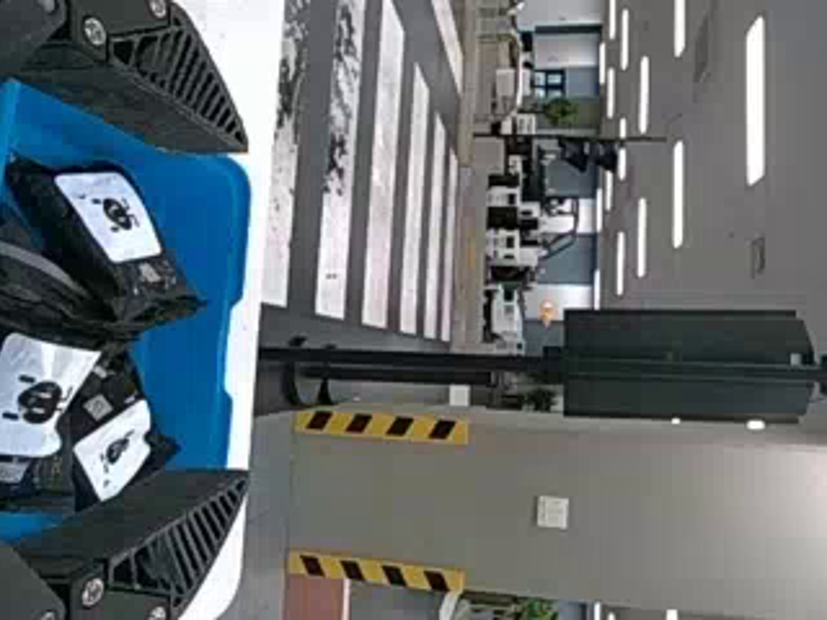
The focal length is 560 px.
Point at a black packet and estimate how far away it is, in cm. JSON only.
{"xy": [83, 210], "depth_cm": 36.8}
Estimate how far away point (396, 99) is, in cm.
401.7
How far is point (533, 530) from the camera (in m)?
2.34
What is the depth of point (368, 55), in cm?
337.3
